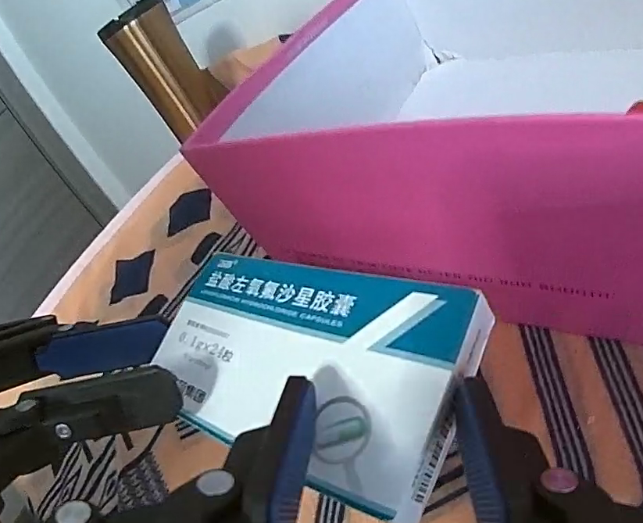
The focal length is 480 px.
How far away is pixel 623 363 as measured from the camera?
0.504ft

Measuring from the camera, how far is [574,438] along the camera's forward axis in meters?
0.145

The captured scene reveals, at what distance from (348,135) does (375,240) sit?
0.059 m

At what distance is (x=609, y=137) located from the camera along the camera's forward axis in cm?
9.8

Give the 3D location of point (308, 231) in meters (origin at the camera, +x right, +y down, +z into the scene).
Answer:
(-0.006, -0.014, 0.226)

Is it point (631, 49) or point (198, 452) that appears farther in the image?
point (631, 49)

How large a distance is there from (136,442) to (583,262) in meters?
0.254

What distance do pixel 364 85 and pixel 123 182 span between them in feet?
4.191

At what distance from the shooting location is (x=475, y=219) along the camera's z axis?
153mm

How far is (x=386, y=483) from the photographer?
10.7cm

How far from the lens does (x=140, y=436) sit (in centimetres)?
26.0

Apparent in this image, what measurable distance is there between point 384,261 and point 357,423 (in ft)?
0.334

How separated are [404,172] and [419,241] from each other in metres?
0.037

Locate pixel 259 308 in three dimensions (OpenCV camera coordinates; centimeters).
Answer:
(-2.1, 1.6, 16.0)

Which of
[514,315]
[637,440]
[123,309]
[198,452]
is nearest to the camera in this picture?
[637,440]

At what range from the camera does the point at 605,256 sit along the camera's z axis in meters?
0.130

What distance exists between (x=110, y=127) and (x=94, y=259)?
0.802 m

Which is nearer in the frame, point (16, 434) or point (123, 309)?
point (16, 434)

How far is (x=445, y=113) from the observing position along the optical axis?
325 millimetres

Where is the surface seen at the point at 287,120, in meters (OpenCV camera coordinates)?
(-0.022, -0.085, 0.282)

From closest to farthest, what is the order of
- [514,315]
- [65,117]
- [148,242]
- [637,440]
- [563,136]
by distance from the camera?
[563,136] → [637,440] → [514,315] → [148,242] → [65,117]

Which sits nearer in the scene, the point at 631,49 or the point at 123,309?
the point at 631,49

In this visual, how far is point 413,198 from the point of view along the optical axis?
16.2cm
